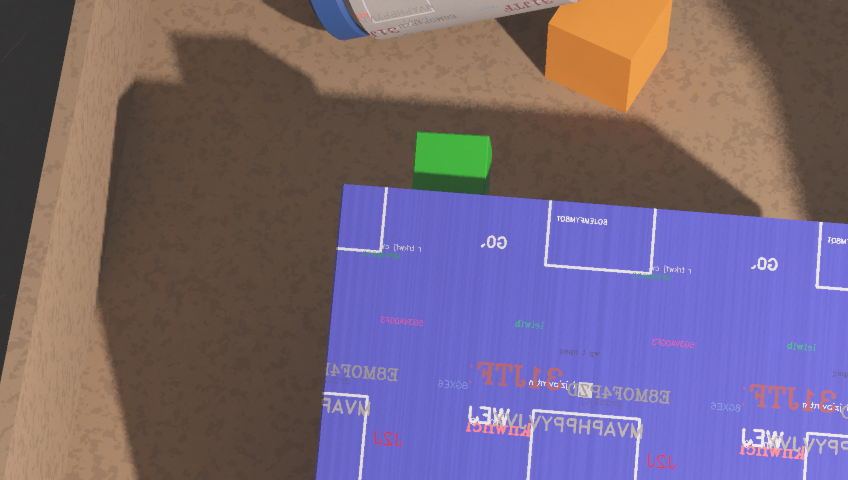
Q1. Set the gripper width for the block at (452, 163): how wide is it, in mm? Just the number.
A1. 30

